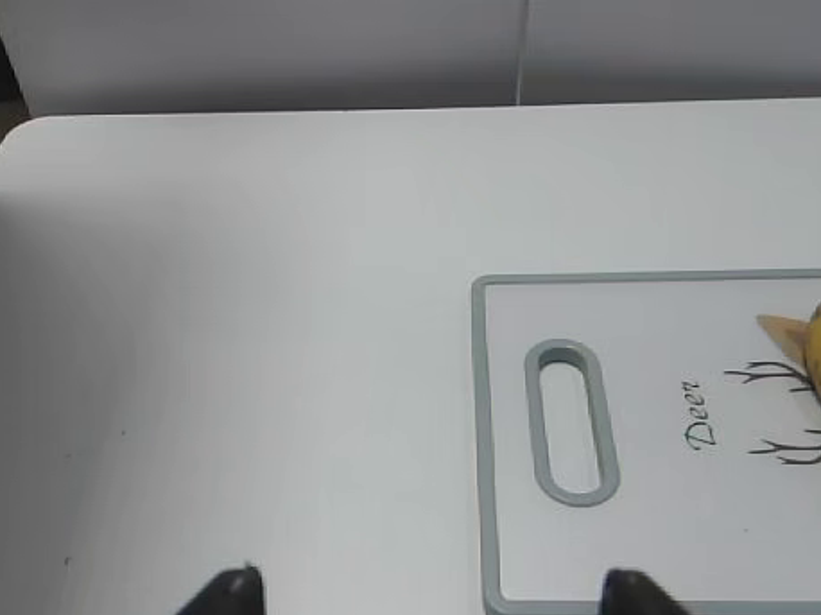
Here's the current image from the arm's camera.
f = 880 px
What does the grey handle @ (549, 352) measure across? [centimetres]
4.1 centimetres
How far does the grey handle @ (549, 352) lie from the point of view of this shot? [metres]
0.487 metres
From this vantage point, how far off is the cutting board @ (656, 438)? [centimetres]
44.4 centimetres
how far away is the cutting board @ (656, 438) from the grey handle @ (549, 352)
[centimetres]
7.9 centimetres
